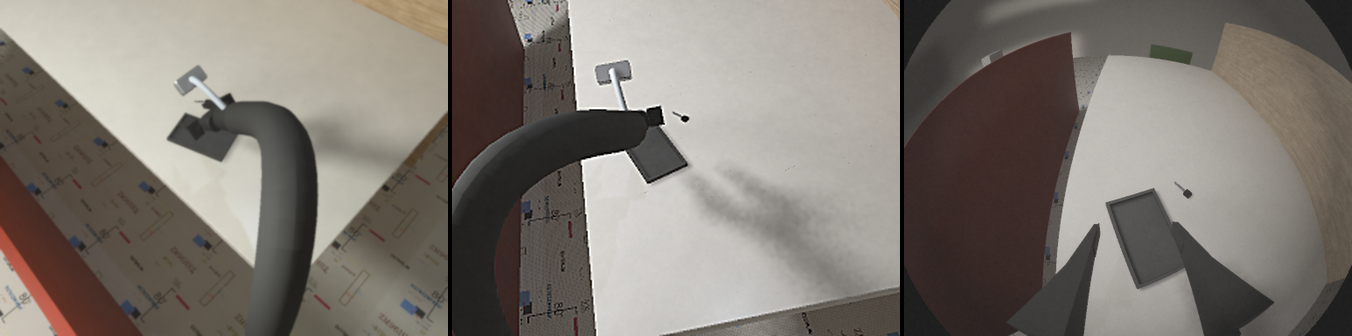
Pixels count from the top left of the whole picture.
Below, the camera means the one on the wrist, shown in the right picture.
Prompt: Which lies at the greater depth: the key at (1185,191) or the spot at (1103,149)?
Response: the spot at (1103,149)

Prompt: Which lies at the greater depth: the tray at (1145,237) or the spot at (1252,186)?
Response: the spot at (1252,186)

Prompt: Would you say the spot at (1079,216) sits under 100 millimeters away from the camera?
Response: no

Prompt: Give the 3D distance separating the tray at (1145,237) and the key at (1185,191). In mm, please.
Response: 144 millimeters

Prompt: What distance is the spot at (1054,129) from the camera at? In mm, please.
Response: 952 millimeters

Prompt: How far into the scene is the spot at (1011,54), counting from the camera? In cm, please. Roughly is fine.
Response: 36 centimeters

